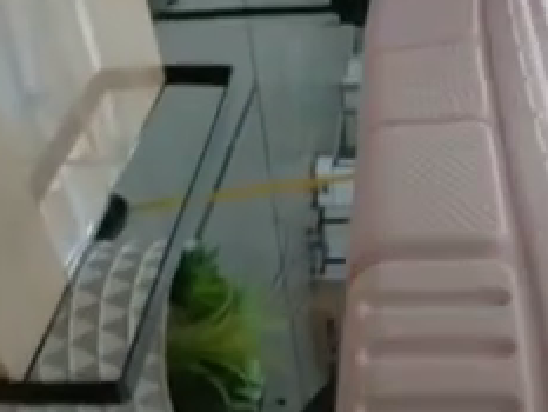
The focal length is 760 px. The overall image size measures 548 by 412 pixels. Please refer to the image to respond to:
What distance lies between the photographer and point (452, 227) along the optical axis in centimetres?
7.7

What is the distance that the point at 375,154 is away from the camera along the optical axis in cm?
8.6

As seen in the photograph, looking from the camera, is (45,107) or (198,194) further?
(198,194)

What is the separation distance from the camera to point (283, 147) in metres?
5.083

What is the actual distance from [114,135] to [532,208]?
0.874 feet

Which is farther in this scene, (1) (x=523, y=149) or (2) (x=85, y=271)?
(2) (x=85, y=271)

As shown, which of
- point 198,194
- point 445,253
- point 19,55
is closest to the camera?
point 445,253

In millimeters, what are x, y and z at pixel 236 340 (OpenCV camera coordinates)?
(-21, 82, 463)

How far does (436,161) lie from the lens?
0.083 meters

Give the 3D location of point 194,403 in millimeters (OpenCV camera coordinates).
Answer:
(-47, 118, 455)

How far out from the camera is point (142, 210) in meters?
0.307

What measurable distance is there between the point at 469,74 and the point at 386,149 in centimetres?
1.5

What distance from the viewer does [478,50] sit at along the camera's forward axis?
9.3 cm

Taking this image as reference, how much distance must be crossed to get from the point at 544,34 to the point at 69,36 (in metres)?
0.223

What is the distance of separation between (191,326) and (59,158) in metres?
0.207

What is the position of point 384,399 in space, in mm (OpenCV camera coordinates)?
(10, 17, 66)

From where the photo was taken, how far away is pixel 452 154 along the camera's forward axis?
83 millimetres

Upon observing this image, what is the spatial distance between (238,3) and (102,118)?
3425 millimetres

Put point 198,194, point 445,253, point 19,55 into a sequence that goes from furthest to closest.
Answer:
point 198,194
point 19,55
point 445,253

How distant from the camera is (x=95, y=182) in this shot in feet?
0.995

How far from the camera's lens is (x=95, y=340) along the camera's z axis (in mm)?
245

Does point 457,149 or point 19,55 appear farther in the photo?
point 19,55

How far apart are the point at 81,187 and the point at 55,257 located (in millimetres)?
34
